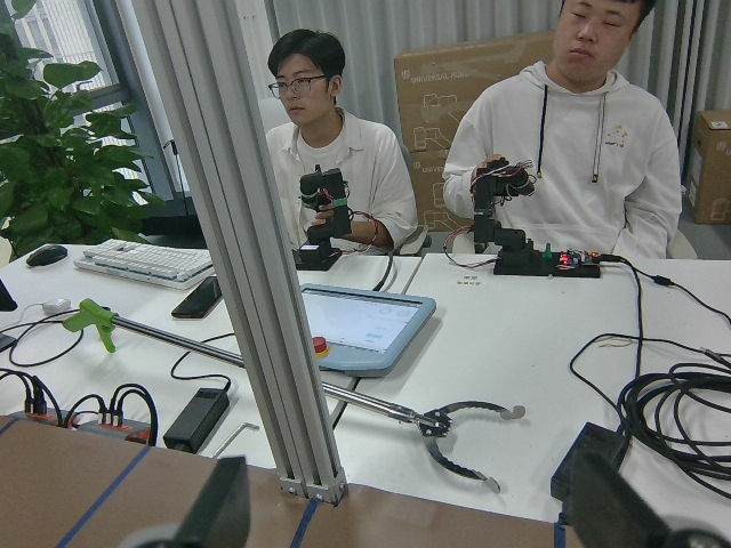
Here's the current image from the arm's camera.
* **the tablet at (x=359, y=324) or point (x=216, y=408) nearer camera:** point (x=216, y=408)
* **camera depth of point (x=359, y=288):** 1.097 metres
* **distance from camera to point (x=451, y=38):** 3.053 metres
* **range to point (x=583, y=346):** 0.831 metres
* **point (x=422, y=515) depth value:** 0.519 metres
